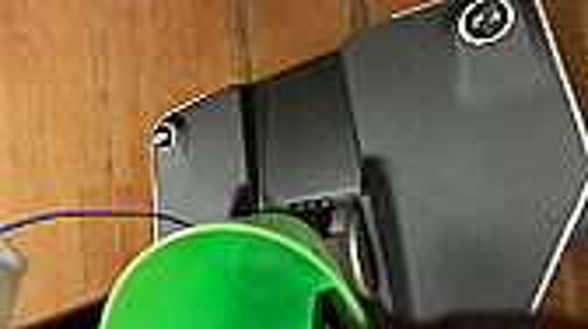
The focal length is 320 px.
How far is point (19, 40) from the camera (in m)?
1.39
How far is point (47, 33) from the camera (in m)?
1.29
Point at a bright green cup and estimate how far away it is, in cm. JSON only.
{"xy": [232, 274], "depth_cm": 17.2}
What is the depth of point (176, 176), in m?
0.59
